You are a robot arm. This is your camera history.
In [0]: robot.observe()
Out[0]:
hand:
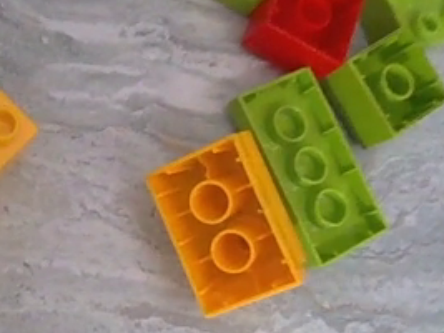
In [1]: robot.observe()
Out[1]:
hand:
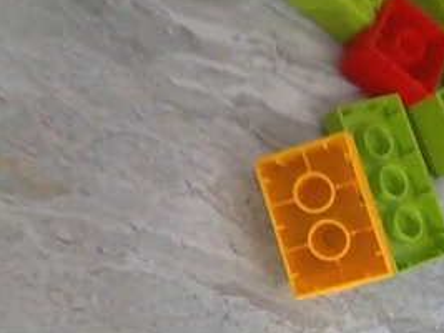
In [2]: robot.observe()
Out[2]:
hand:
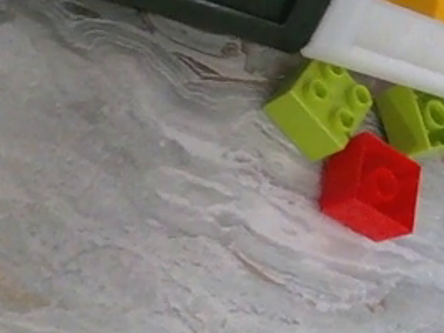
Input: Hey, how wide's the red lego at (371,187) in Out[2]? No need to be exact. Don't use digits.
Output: Forty millimetres.
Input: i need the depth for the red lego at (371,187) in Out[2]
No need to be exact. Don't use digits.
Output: Two hundred fifty-three millimetres.
